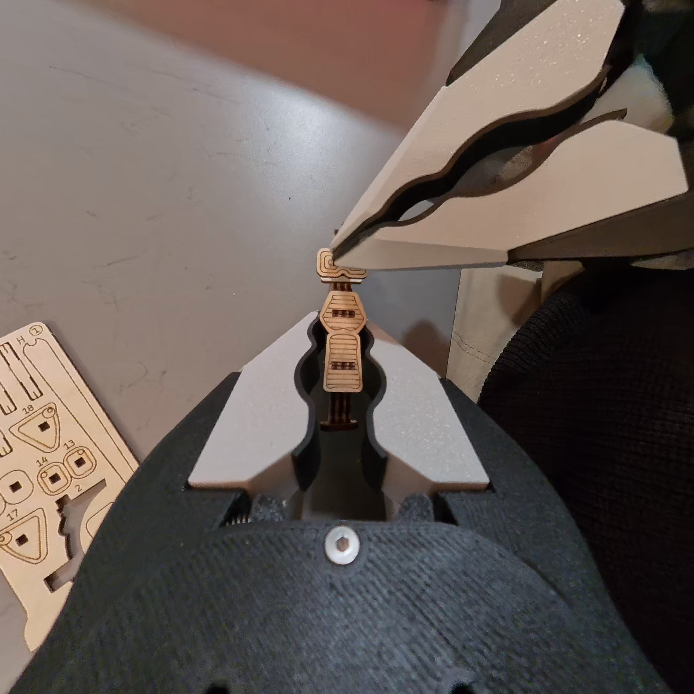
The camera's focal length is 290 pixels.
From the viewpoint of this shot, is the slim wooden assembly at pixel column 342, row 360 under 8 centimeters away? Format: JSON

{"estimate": false}

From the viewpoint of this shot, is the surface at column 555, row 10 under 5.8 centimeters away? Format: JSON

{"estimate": false}

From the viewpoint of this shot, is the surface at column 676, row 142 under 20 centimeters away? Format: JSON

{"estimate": true}

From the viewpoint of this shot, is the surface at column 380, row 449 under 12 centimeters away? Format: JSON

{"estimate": true}

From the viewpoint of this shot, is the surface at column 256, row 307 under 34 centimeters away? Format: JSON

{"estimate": true}

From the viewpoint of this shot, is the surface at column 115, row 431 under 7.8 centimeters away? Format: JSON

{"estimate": false}

